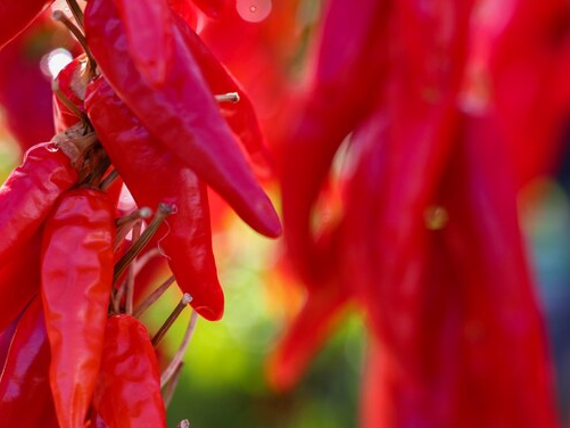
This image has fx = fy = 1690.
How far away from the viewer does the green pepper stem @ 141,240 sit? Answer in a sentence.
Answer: The green pepper stem @ 141,240 has a depth from the camera of 60.8 centimeters.
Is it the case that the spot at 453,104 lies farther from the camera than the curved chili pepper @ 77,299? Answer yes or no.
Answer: yes
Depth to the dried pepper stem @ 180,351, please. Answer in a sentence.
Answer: Along the camera's viewing axis, the dried pepper stem @ 180,351 is 65.7 centimeters out.
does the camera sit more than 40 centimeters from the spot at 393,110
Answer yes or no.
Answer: yes
